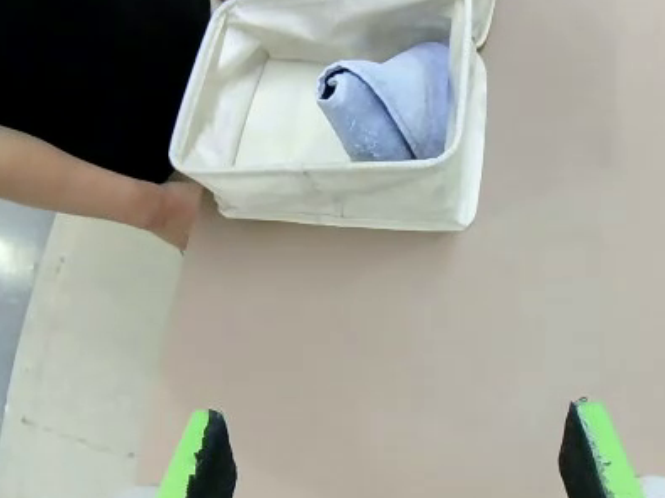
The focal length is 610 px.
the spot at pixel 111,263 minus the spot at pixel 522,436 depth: 122cm.
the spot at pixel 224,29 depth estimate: 65cm.
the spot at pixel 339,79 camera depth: 46cm.
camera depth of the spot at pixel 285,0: 62cm.
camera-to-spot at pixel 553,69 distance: 64cm.
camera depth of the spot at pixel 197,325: 64cm.
